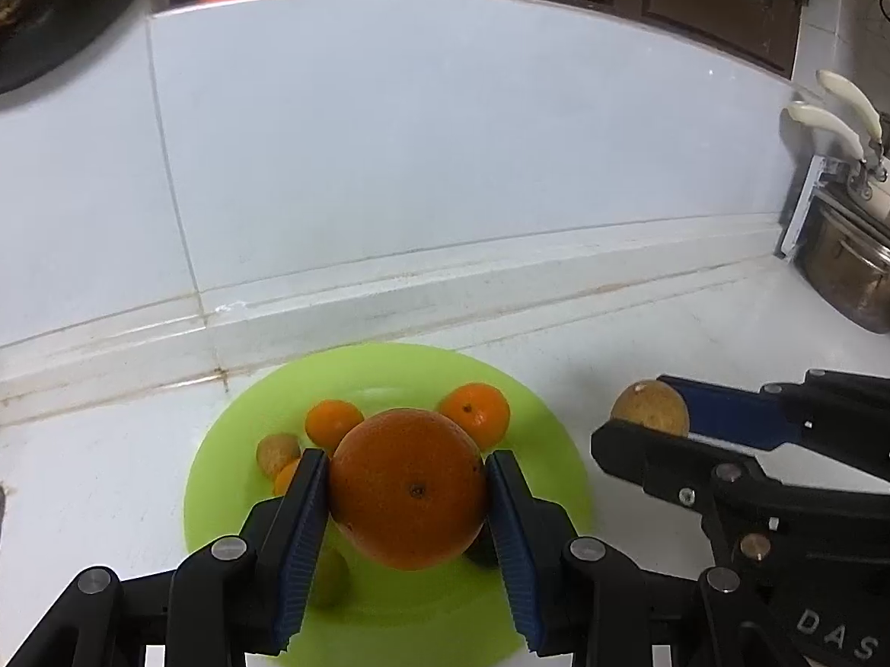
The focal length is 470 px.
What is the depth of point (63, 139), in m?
0.195
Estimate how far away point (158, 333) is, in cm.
29.0
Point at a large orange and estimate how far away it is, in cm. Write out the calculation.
Location: (406, 477)
Edges: (329, 489), (486, 489)
Size in pixels = 486 - 329 = 157 px
Real size ≈ 3.7 cm
Depth = focal length · real size / size in pixels = 470 · 3.7 / 157 = 11.1 cm
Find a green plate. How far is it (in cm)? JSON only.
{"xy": [406, 631], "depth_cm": 18.4}
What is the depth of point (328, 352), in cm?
31.1
